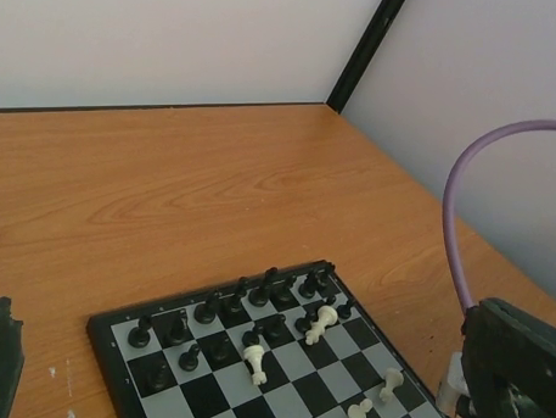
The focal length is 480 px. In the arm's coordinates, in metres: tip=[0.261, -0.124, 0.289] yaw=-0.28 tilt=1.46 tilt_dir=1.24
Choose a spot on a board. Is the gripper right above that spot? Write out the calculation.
Board: pixel (211, 405)
Going straight down, the gripper lands: below the picture
Gap right in the picture ≈ 0.074 m
Gap up in the picture ≈ 0.144 m
Picture right, in the arm's axes = (cos(yaw), sin(yaw)) = (cos(-0.28), sin(-0.28)) = (0.961, -0.276)
Picture up, in the arm's axes = (-sin(yaw), cos(yaw)) = (0.276, 0.961)
Move = gap right · picture right + gap up · picture up = 0.074 · (0.961, -0.276) + 0.144 · (0.276, 0.961) = (0.111, 0.118) m
Goal = tip + move = (0.261, -0.124) + (0.111, 0.118) = (0.372, -0.006) m
Length of the move = √(0.111² + 0.118²) = 0.162 m
Lined up (within 0.02 m)? 0.162 ≥ 0.02, so no
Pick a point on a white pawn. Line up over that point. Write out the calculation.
White pawn: pixel (254, 352)
Going straight down, the gripper lands: below the picture
Gap right in the picture ≈ 0.109 m
Gap up in the picture ≈ 0.195 m
Picture right, in the arm's axes = (cos(yaw), sin(yaw)) = (cos(-0.28), sin(-0.28)) = (0.961, -0.276)
Picture up, in the arm's axes = (-sin(yaw), cos(yaw)) = (0.276, 0.961)
Move = gap right · picture right + gap up · picture up = 0.109 · (0.961, -0.276) + 0.195 · (0.276, 0.961) = (0.159, 0.157) m
Goal = tip + move = (0.261, -0.124) + (0.159, 0.157) = (0.420, 0.033) m
Length of the move = √(0.159² + 0.157²) = 0.223 m
Lined up before the move (within 0.02 m)? 0.223 ≥ 0.02, so no
